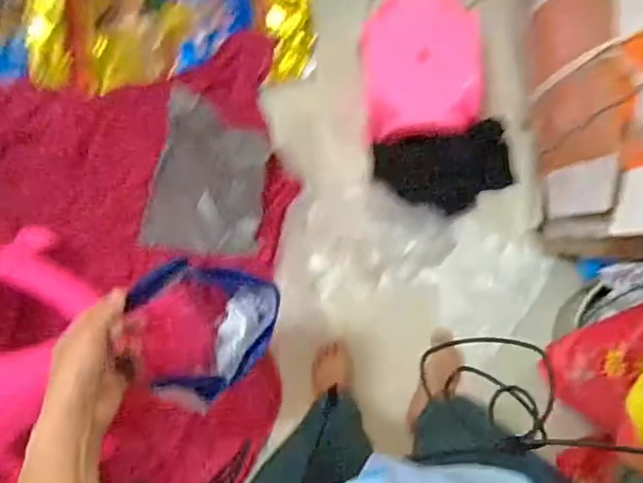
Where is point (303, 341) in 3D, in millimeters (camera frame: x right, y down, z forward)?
(-39, 221, 1264)

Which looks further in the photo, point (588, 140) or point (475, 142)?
point (475, 142)

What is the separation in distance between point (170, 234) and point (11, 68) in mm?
573

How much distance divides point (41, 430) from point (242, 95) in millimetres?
951

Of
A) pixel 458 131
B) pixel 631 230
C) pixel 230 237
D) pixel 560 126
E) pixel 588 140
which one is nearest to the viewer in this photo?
pixel 631 230

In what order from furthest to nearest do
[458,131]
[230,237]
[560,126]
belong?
[230,237] → [458,131] → [560,126]

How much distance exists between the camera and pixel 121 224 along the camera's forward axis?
51.81 inches

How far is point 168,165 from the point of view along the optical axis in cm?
121.5

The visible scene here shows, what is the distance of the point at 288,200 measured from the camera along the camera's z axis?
1.24 m

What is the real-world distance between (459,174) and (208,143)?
52.7 centimetres

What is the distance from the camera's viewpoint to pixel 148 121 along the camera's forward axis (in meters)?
1.33

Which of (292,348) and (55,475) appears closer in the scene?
(55,475)

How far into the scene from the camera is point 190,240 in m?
1.24

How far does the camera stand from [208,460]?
0.62m

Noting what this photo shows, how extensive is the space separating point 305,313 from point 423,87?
1.771 ft

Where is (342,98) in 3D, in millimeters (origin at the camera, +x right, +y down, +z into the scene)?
(44, -299, 1197)

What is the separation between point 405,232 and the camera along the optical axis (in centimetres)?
122.5

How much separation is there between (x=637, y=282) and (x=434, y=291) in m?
0.41

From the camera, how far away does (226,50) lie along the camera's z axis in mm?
1315

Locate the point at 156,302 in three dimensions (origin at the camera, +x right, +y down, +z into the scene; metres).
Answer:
(-0.211, 0.079, 0.743)

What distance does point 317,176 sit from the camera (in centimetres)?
122.2

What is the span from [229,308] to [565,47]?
77.4 centimetres

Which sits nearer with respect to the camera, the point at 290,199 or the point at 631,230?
the point at 631,230
